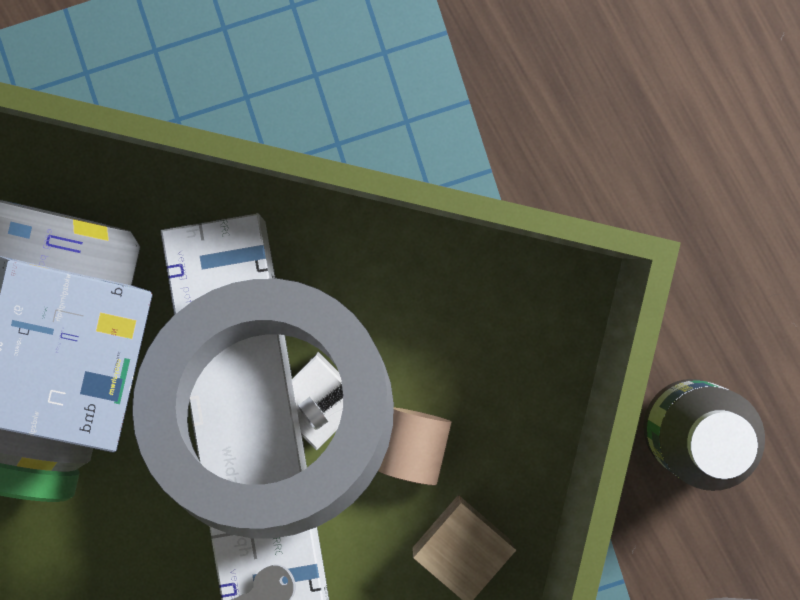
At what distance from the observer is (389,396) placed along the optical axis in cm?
97.9

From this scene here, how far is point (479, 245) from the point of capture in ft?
3.553

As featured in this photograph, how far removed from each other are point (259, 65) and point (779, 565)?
14.17 inches

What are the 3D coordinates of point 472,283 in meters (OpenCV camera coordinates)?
(0.036, -0.008, 1.083)

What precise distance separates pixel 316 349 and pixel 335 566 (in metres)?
0.108

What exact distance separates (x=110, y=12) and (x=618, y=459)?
13.37 inches

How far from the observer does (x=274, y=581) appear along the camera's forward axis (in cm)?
99.9

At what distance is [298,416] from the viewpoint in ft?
3.450

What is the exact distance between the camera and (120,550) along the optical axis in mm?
1084

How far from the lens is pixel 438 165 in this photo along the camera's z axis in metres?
1.085

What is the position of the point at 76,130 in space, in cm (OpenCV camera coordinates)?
(-16.0, -8.4, 107.9)

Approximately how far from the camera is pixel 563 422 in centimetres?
108.6

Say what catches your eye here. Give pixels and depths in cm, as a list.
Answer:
- bottle [704,434]: 99.0 cm
- key [271,585]: 99.9 cm

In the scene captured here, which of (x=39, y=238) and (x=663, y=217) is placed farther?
(x=663, y=217)

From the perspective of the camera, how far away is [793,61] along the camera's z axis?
1089 mm

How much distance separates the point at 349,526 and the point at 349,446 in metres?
0.130

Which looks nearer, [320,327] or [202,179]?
[320,327]
